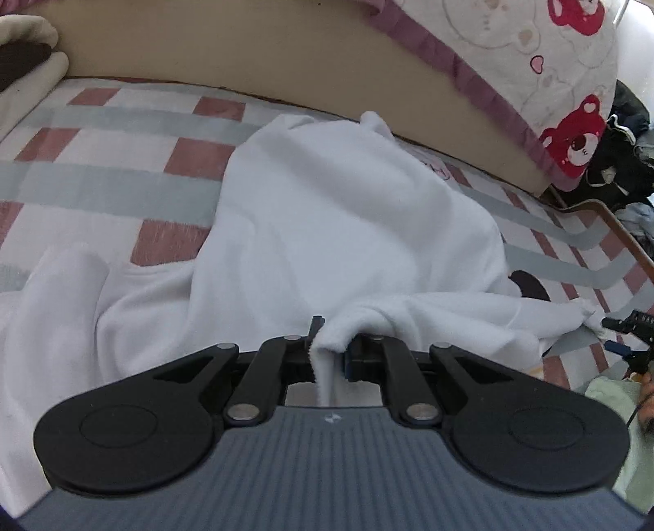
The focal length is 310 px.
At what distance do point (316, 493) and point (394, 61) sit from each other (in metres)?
0.509

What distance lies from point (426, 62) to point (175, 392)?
51.9 cm

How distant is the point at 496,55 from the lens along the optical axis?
1.246 feet

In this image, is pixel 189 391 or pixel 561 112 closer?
pixel 189 391

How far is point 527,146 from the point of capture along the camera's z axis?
52.5 centimetres

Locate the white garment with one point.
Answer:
(327,213)

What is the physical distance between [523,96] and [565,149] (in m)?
0.215

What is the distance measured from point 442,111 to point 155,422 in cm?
56.6

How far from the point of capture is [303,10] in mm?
321

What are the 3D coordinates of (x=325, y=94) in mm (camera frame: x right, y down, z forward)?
(-8, -263, 436)

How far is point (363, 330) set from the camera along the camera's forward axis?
0.381ft

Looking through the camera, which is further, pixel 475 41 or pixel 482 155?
pixel 482 155

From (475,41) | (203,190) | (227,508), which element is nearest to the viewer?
(227,508)

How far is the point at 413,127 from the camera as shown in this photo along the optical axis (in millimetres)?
494

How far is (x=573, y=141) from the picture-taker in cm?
51.2

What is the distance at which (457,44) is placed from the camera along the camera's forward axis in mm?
372

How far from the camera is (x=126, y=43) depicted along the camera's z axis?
0.980ft

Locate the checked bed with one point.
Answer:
[123,180]

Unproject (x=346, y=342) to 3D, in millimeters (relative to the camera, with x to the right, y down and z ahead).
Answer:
(6, 30, 109)
